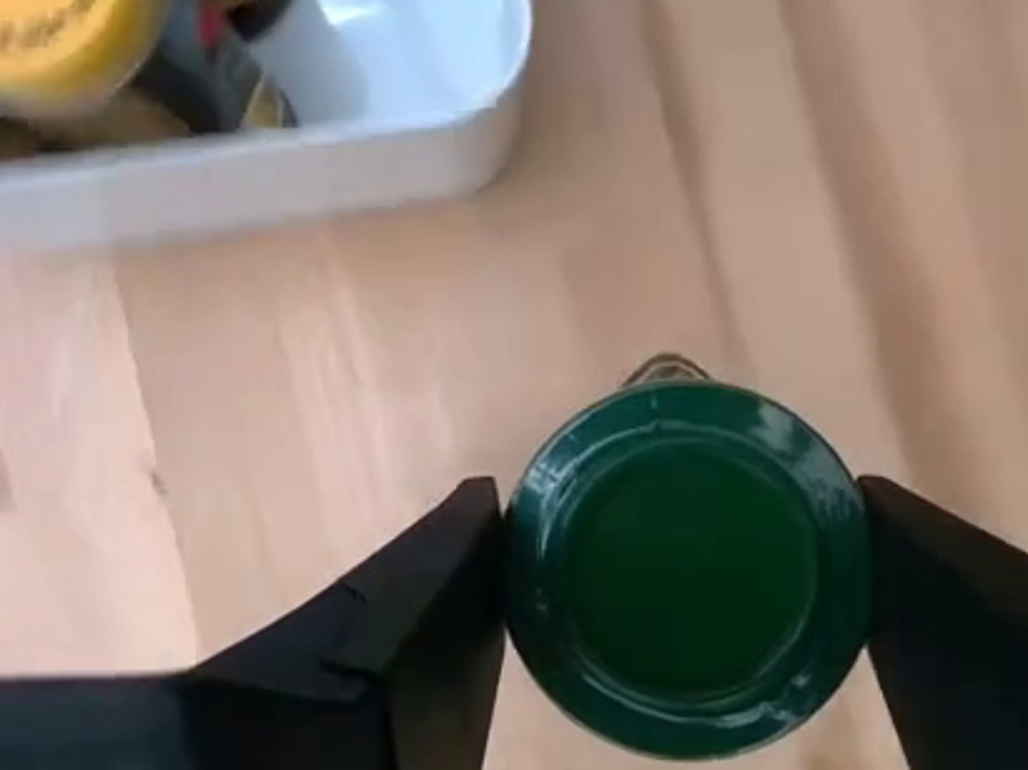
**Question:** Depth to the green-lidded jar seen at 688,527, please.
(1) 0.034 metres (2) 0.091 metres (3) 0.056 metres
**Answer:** 2

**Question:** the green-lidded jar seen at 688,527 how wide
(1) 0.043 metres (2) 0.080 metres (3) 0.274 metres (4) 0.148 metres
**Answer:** 1

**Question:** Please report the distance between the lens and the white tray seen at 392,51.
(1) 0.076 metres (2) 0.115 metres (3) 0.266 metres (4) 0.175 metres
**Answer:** 3

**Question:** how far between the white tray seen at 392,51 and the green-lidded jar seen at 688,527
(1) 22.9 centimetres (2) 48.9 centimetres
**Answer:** 1

